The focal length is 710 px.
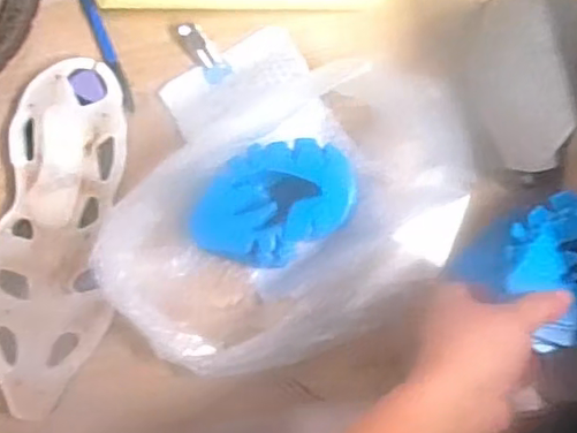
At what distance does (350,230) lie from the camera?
576mm

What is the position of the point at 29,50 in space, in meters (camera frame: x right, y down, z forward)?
(-0.229, -0.147, 0.624)

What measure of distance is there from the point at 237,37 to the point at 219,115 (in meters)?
0.076

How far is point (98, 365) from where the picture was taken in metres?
0.588

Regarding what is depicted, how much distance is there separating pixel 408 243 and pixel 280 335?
0.115 meters

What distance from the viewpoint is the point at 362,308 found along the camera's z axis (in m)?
0.521

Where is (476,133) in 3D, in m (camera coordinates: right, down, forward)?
(0.134, -0.059, 0.503)

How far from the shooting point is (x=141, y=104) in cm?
61.3

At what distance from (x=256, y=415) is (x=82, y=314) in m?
0.167

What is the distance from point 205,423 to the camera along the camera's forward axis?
593mm

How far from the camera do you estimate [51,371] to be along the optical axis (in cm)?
58.2

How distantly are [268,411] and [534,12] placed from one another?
1.217 ft

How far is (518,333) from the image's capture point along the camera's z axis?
0.409 m

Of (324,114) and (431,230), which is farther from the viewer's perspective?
(324,114)

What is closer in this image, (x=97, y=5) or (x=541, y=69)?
(x=541, y=69)

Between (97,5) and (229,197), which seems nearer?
(229,197)

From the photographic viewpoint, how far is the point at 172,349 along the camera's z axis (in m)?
0.533

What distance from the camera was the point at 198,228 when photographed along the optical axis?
52.5cm

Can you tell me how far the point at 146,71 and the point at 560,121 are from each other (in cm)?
33.9

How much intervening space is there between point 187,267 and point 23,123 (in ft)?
0.603

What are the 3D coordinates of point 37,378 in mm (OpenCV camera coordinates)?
(-207, 133, 582)
